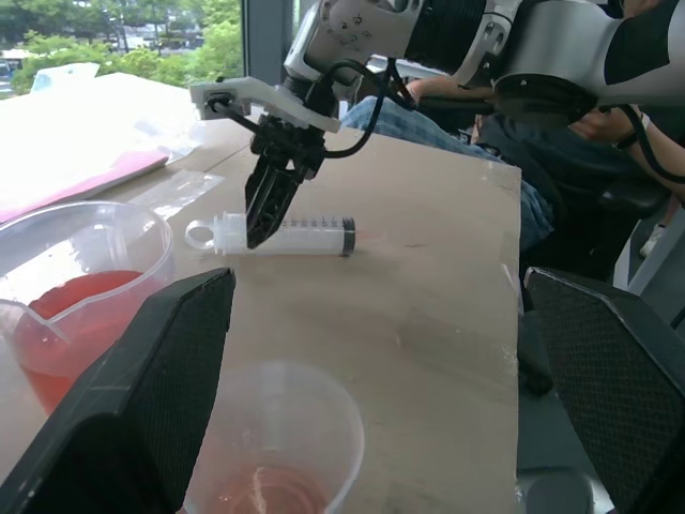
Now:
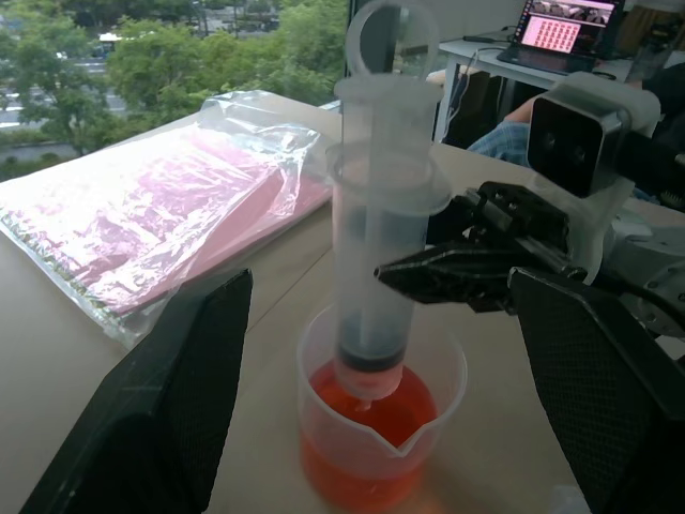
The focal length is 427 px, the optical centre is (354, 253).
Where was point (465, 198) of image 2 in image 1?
moved
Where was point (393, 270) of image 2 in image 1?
moved
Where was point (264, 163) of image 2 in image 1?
[129, 148]
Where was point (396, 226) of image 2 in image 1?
moved
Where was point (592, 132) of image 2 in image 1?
moved
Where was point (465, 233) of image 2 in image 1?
moved
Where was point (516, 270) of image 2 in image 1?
on the gripper
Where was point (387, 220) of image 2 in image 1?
moved
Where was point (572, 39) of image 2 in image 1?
hidden
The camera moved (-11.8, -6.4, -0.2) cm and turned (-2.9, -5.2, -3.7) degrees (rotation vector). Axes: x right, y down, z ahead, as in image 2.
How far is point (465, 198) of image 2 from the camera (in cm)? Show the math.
Match in image 1: it moved, so can't triangulate
Depth ≈ 21.6 cm
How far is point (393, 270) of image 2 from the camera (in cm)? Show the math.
Match in image 1: it moved, so can't triangulate
Depth ≈ 17.7 cm
